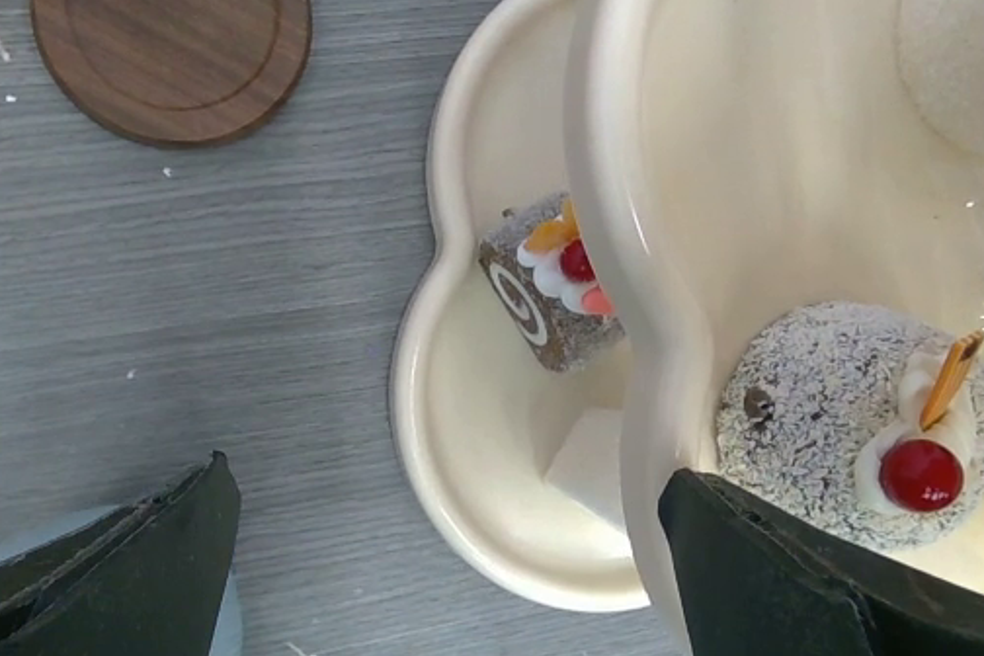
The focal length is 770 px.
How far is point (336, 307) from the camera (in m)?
0.282
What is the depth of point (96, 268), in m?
0.266
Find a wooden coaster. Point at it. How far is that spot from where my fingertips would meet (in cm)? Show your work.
Where the fingertips would meet: pixel (455, 488), depth ≈ 14.9 cm
Wooden coaster: pixel (168, 24), depth ≈ 25.6 cm
Ahead = object depth - fingertip depth = 25.6 - 14.9 = 10.7 cm
Right of the fingertips ≈ -9.9 cm
Down from the fingertips ≈ -14.3 cm
Straight-line distance = sqrt(ahead^2 + right^2 + down^2) = sqrt(10.7^2 + (-9.9)^2 + (-14.3)^2) = 20.4 cm
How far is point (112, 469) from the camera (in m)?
0.269
